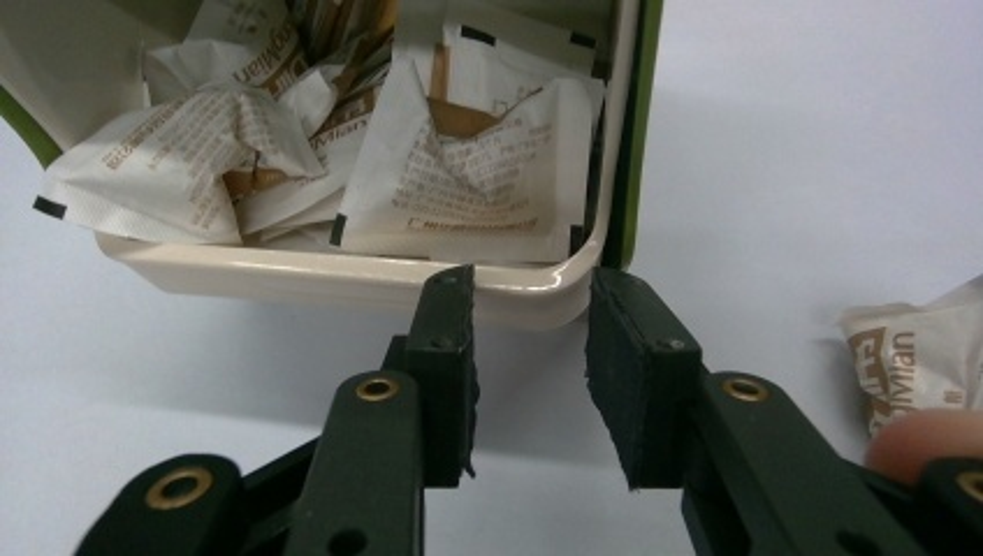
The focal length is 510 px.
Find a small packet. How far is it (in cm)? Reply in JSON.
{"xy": [453, 198], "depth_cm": 9.5}
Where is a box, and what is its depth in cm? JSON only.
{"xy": [73, 42], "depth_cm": 11.3}
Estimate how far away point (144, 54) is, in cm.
11.2
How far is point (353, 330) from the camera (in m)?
0.18
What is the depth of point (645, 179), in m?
0.20
